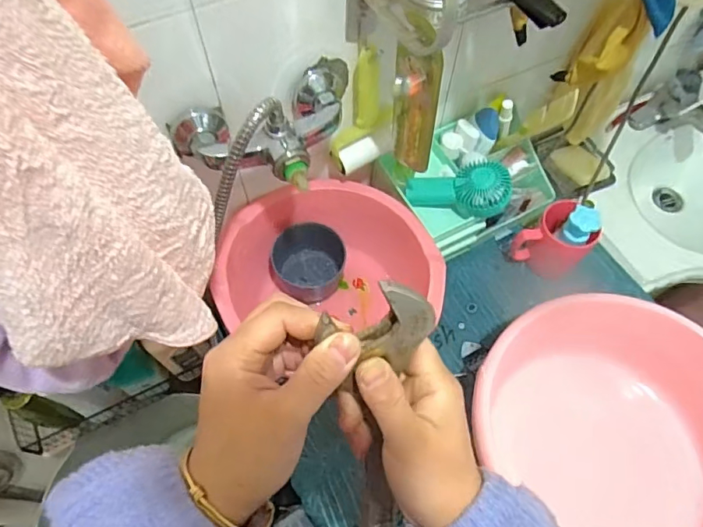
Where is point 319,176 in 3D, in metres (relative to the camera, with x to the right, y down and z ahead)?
(-0.046, -0.125, 0.703)

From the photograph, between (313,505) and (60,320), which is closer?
(60,320)

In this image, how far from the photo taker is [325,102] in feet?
1.787

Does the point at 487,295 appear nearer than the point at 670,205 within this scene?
Yes

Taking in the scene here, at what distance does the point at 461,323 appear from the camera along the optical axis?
72.2cm

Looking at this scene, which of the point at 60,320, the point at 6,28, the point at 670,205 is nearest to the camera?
the point at 6,28

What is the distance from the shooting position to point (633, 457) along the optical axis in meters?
0.619

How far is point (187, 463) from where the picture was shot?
0.831 feet

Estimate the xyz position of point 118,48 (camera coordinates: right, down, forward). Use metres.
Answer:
(-0.136, -0.125, 0.286)

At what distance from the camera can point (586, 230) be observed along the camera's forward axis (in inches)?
25.73

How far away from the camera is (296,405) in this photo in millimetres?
241

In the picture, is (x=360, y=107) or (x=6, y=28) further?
(x=360, y=107)

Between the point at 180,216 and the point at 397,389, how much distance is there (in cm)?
20.3

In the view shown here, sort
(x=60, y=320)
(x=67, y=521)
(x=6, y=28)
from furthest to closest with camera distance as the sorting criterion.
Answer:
(x=60, y=320), (x=67, y=521), (x=6, y=28)

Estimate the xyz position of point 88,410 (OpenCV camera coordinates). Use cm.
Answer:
(-37.8, 21.1, 70.4)

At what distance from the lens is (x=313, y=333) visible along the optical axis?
10.39 inches

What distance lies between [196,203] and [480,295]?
19.40 inches

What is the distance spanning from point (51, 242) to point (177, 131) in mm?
286

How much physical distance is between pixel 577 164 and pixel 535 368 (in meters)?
0.398

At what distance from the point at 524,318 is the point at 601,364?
0.163m

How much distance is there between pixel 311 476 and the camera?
24.06 inches

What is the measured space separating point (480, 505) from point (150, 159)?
28.0 centimetres

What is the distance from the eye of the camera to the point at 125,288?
31.9 cm
